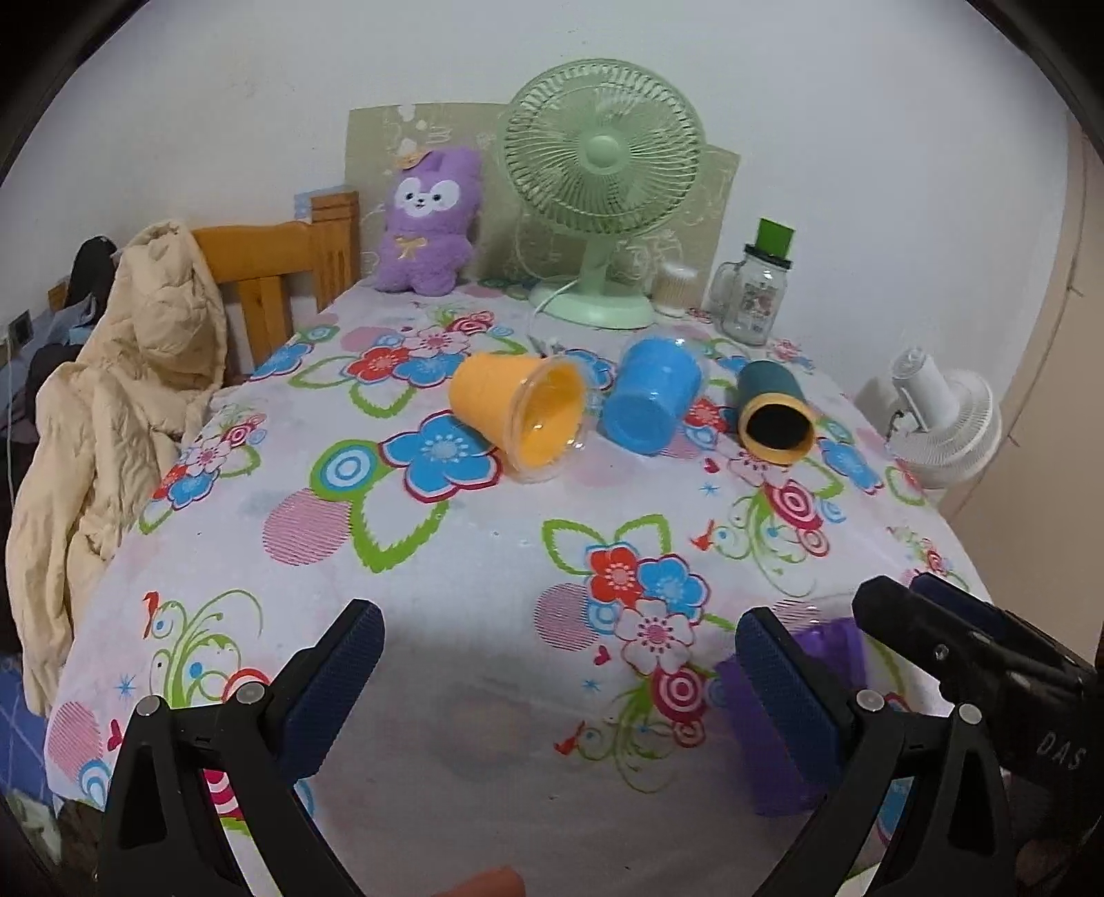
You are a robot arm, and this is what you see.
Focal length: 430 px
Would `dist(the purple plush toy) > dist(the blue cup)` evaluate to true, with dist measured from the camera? Yes
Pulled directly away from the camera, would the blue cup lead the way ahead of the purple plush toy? No
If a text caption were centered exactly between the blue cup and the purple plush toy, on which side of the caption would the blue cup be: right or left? Right
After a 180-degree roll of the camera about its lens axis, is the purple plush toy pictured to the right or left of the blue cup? Right
